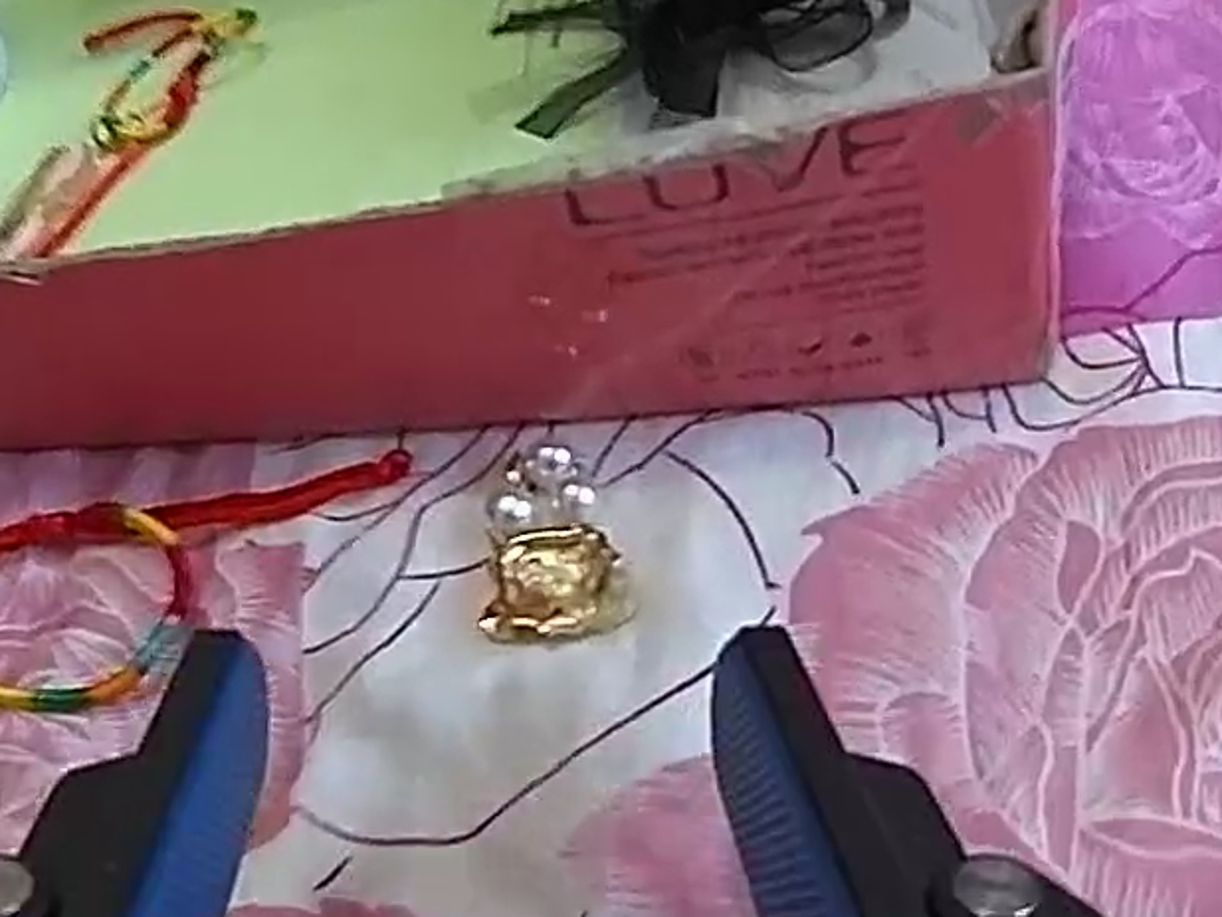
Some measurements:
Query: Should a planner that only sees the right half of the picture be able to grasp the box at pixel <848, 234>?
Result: yes
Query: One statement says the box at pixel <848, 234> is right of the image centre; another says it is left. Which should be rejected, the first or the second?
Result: the second
